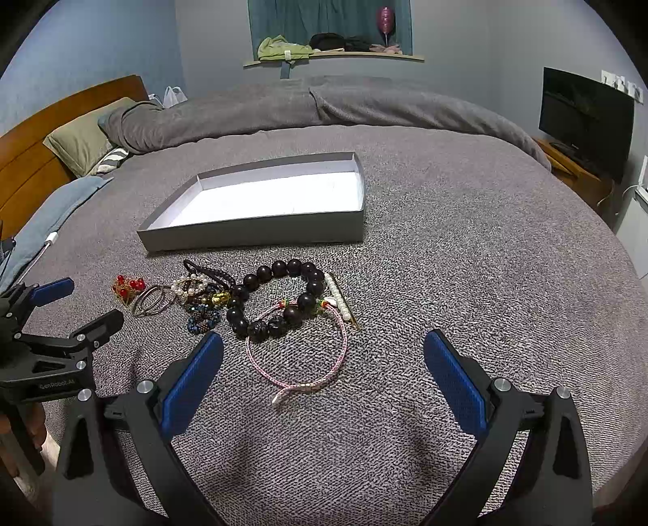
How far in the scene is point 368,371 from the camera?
15.6cm

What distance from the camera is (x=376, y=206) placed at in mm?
304

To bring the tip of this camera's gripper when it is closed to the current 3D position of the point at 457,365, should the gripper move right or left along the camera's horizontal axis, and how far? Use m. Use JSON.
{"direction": "right", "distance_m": 0.049}

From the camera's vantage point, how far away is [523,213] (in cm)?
27.0

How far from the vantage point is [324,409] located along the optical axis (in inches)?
5.63

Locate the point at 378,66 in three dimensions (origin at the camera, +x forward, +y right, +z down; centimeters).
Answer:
(163.8, 51.1, -175.7)

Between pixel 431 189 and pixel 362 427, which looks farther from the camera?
pixel 431 189

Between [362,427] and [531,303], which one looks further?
[531,303]

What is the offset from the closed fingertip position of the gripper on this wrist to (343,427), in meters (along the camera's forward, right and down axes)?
(0.005, 0.013, 0.067)

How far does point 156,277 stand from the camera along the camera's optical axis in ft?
0.817

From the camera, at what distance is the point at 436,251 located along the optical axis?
0.749 ft

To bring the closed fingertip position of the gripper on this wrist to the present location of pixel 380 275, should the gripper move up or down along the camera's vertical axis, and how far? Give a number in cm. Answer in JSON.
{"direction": "up", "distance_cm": 2.8}

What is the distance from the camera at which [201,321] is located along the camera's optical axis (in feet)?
0.648

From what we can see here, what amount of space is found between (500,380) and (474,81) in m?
2.679

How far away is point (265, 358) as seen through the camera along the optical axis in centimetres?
16.4

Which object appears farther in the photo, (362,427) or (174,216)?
(174,216)

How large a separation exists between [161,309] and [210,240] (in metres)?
0.096

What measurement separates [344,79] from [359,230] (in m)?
1.194

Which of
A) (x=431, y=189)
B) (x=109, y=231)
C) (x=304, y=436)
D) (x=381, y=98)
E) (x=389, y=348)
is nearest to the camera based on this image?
(x=304, y=436)

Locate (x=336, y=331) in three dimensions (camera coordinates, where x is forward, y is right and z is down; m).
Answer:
(0.177, 0.011, 0.048)

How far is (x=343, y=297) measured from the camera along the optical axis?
0.199 metres

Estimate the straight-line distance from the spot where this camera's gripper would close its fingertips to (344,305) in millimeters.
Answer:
64

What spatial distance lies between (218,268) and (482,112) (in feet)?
2.870

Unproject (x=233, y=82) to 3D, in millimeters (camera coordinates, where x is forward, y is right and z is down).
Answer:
(1764, -823, -1712)

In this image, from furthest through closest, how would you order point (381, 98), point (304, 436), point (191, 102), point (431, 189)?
point (191, 102)
point (381, 98)
point (431, 189)
point (304, 436)

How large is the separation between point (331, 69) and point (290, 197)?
2.131 metres

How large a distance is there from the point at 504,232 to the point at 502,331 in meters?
0.148
